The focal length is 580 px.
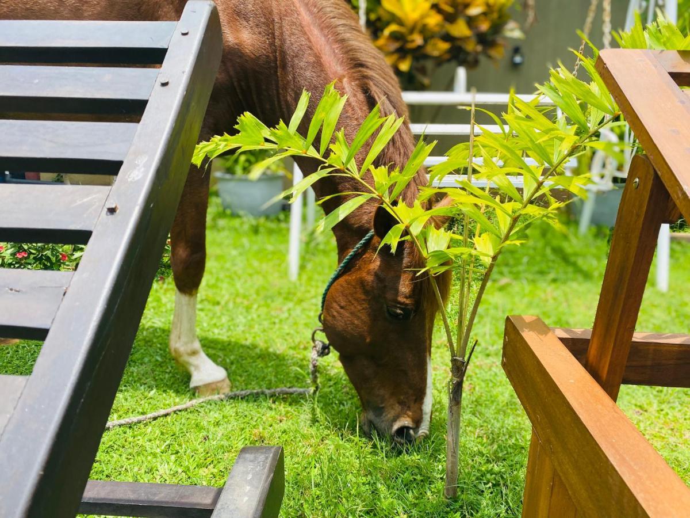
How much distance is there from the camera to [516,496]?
74.5 inches

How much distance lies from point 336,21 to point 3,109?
156cm

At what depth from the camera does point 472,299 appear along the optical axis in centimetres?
192

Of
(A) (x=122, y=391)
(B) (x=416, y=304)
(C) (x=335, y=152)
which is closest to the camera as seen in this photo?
(C) (x=335, y=152)

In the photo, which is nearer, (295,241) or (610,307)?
(610,307)

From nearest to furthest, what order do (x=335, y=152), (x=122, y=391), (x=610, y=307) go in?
(x=610, y=307), (x=335, y=152), (x=122, y=391)

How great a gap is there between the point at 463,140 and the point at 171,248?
56.1 inches

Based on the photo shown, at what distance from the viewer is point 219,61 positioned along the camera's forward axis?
4.14 ft

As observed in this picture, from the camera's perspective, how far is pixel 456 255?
1.52 meters

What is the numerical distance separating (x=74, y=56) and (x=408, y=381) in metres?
1.53

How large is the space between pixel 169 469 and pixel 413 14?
3788mm

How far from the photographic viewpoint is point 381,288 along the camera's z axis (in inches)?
83.2

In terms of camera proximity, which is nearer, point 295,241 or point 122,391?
point 122,391

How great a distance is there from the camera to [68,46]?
46.9 inches

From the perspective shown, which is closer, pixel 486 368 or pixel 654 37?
pixel 654 37

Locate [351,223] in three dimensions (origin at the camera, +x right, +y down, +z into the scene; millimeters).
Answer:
(26, -137, 2236)

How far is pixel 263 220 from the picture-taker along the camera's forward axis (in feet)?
19.3

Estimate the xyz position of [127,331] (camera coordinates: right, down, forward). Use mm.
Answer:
(-349, 116, 932)

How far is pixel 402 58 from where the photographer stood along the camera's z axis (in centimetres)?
476

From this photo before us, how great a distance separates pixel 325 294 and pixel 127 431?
3.07ft

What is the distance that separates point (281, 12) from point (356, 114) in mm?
601

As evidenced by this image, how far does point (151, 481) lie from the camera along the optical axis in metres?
1.98

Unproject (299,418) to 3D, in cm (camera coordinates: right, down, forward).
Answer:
(-19, 66, 241)
